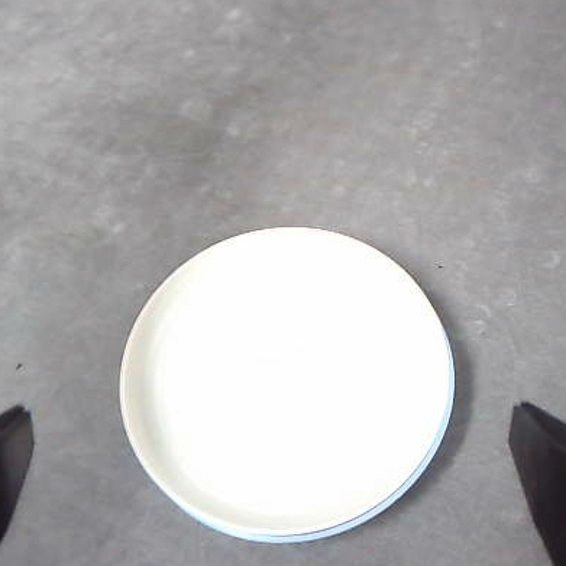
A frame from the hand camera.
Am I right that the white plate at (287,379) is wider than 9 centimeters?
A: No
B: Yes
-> B
